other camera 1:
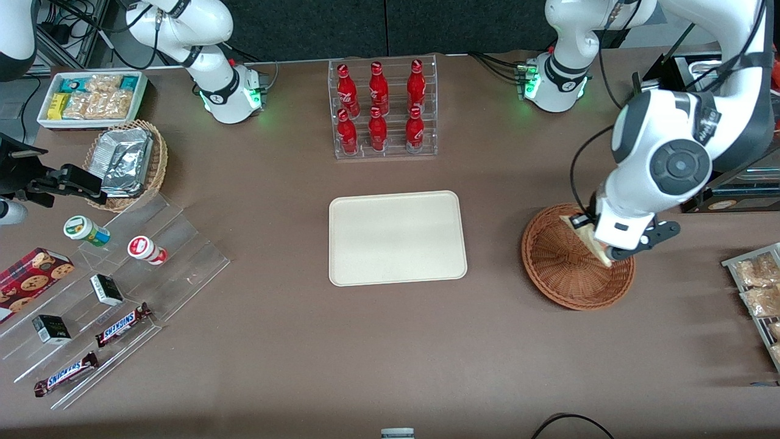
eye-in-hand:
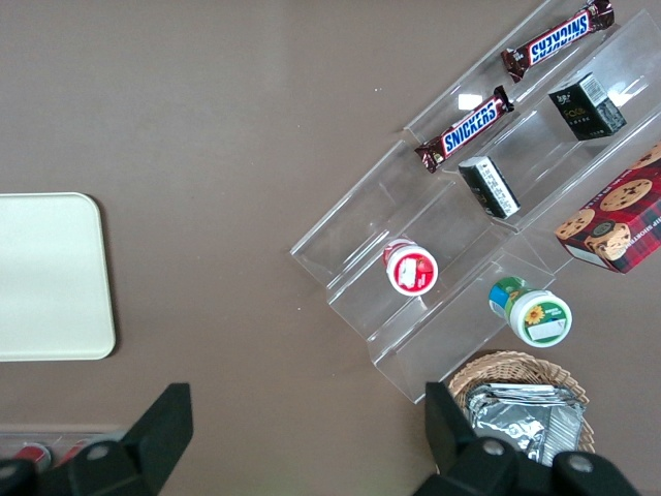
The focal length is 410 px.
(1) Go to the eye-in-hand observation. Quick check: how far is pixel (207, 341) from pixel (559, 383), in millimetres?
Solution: 515 millimeters
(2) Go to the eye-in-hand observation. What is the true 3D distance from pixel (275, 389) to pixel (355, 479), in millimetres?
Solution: 202 millimeters
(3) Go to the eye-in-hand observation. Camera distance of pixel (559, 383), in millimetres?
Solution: 581 millimeters
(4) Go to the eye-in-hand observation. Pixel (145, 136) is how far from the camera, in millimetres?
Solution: 578 millimeters
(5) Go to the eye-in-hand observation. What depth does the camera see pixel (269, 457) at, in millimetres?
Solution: 658 millimeters
